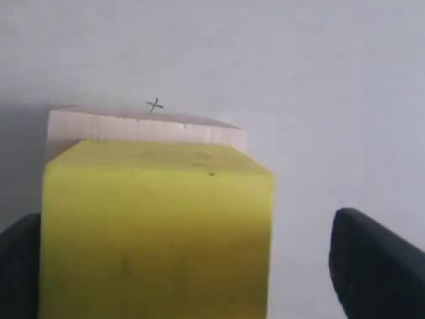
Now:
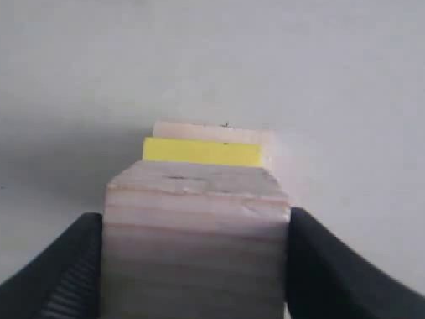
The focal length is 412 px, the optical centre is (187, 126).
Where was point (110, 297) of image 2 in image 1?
moved
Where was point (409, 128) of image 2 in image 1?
[386, 110]
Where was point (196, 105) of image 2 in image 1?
[111, 73]
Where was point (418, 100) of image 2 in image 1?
[399, 73]
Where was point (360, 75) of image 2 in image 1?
[332, 39]
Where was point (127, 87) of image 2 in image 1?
[0, 41]
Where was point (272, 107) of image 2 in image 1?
[220, 79]
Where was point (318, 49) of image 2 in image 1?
out of view
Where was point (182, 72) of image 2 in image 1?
[89, 22]
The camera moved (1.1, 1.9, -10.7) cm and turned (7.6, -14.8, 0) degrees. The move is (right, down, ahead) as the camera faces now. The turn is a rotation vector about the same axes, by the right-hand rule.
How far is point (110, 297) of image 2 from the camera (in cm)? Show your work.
Match in image 1: it moved, so can't triangulate
Depth by eye ≈ 11.8 cm
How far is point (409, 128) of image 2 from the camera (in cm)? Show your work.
Match in image 1: (386, 110)
Lens distortion: small
With the camera's turn undone = (386, 110) rotated by (-7.6, 14.8, 0) degrees = (541, 167)
Parallax in x = 541 - 409 = 132 px
Pixels from centre = 541 - 187 = 354 px
Depth = (focal length · move right - pixels from centre · move ahead) / parallax = (412 · 1.1 - 354 · (-10.7)) / 132 = (453.2 - (-3787.8)) / 132 = 4241 / 132 = 32.1 cm
